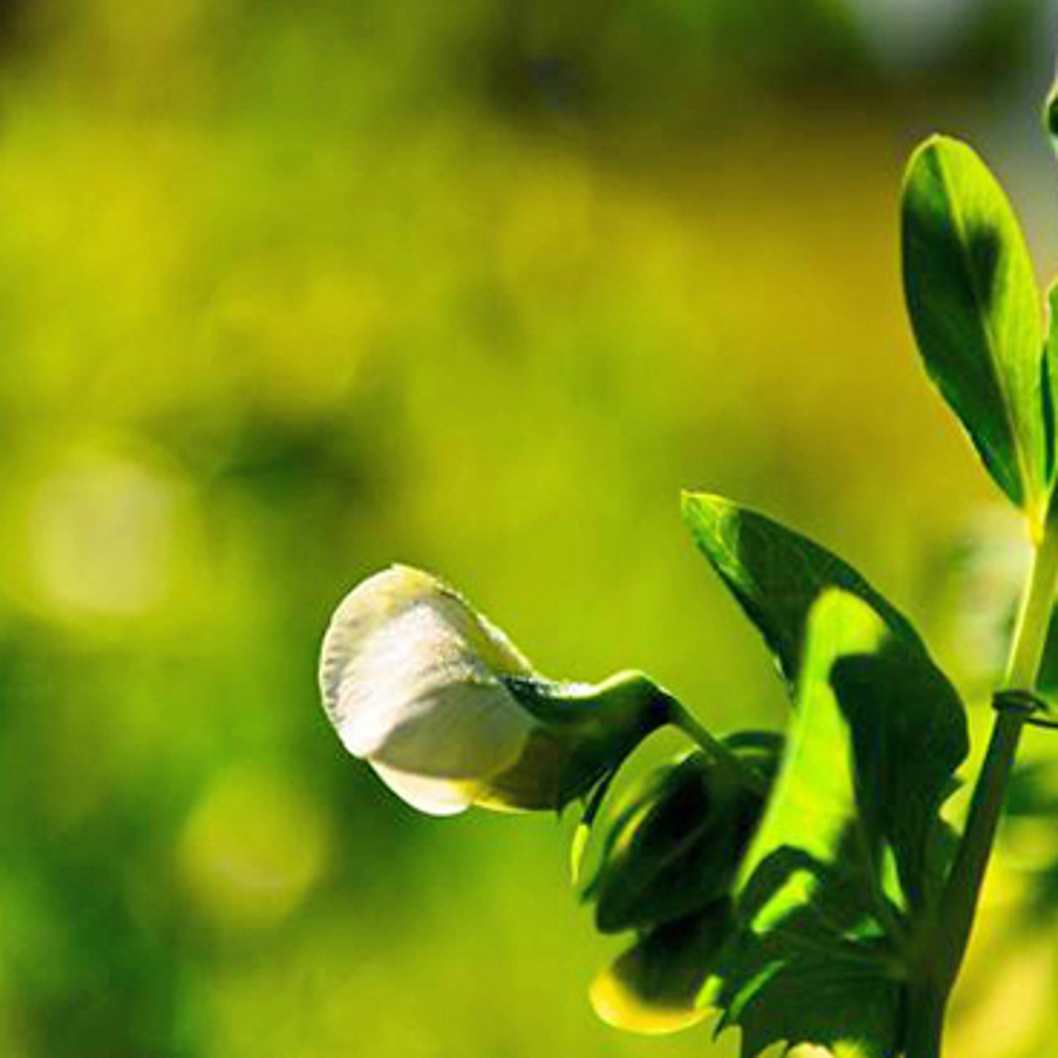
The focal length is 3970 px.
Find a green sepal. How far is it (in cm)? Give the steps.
Pixel: (677, 838)
Endpoints: (593, 921), (774, 737)
Apparent size = √((774 − 593)² + (921 − 737)²) = 258 px
Actual size ≈ 1.7 cm
Depth = focal length × actual size ÷ apparent size = 3970 × 1.7 ÷ 258 = 26.2 cm
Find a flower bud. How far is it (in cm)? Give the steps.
Pixel: (470, 705)
Endpoints: (323, 648), (619, 763)
Apparent size = √((619 − 323)² + (763 − 648)²) = 318 px
Actual size ≈ 2.0 cm
Depth = focal length × actual size ÷ apparent size = 3970 × 2.0 ÷ 318 = 25.0 cm
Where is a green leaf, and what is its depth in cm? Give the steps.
Pixel: (843, 843)
Endpoints: (803, 1039), (884, 619)
Apparent size = √((884 − 803)² + (1039 − 619)²) = 428 px
Actual size ≈ 2.7 cm
Depth = focal length × actual size ÷ apparent size = 3970 × 2.7 ÷ 428 = 25.0 cm
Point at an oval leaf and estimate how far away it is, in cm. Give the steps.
Pixel: (976, 311)
Endpoints: (932, 139), (1027, 513)
Apparent size = √((1027 − 932)² + (513 − 139)²) = 386 px
Actual size ≈ 2.6 cm
Depth = focal length × actual size ÷ apparent size = 3970 × 2.6 ÷ 386 = 26.7 cm
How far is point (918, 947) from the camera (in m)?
0.249
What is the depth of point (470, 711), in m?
0.248
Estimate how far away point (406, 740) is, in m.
0.245
